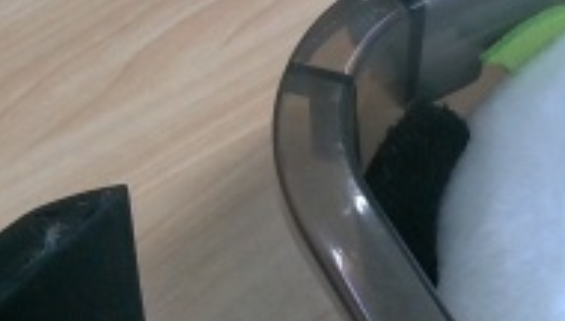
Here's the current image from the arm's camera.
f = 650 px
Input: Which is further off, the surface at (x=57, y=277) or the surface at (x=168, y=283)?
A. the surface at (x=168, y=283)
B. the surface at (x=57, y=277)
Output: A
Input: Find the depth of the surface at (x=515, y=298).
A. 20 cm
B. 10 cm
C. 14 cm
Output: B
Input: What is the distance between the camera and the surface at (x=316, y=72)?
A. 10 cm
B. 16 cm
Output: A
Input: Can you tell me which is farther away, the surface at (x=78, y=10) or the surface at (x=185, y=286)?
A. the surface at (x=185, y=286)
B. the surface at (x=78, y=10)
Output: B
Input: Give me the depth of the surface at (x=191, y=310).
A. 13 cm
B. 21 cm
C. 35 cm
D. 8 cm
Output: B
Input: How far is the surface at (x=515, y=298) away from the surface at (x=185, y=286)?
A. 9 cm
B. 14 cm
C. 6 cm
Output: B
